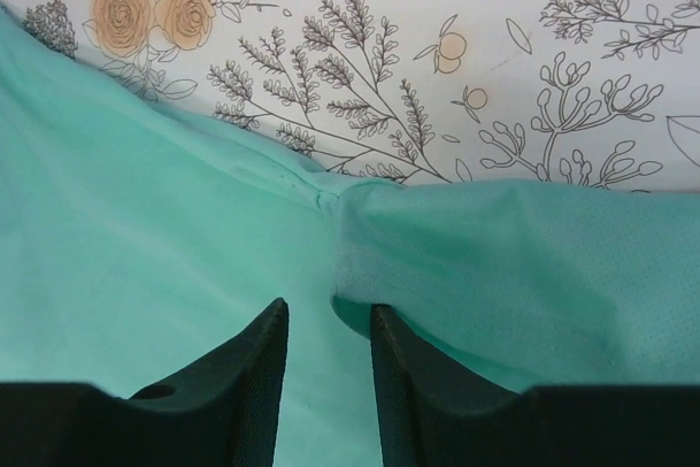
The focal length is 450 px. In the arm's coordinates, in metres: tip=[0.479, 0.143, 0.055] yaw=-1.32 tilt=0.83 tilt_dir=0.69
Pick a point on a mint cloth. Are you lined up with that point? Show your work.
Mint cloth: at (133, 229)
Going straight down, the gripper lands at: (343, 298)
Offset right in the image ≈ -0.123 m
Offset up in the image ≈ 0.017 m
Image right, in the arm's axes = (cos(yaw), sin(yaw)) = (cos(-1.32), sin(-1.32)) = (0.248, -0.969)
Image up, in the arm's axes = (-sin(yaw), cos(yaw)) = (0.969, 0.248)
Move = offset right × image right + offset up × image up = -0.123 × (0.248, -0.969) + 0.017 × (0.969, 0.248) = (-0.014, 0.123) m
Target = tip + move = (0.479, 0.143) + (-0.014, 0.123) = (0.465, 0.266) m
Length of the move = √((-0.014)² + 0.123²) = 0.124 m
Lined up (within 0.02 m)? 0.124 ≥ 0.02, so no
